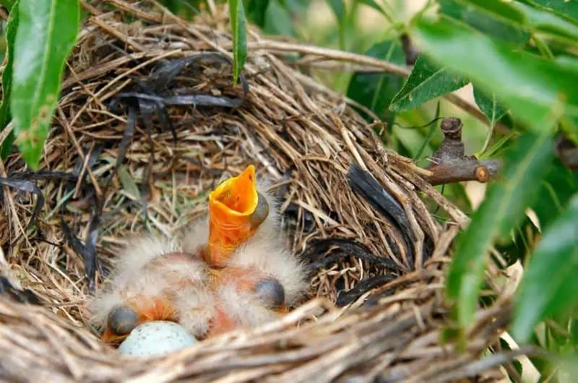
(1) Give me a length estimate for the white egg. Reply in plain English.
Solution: Best guess, 2.6 cm.
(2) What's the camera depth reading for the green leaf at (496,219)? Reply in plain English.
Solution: Maybe 31.0 cm.
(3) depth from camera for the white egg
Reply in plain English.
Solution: 38.1 cm.
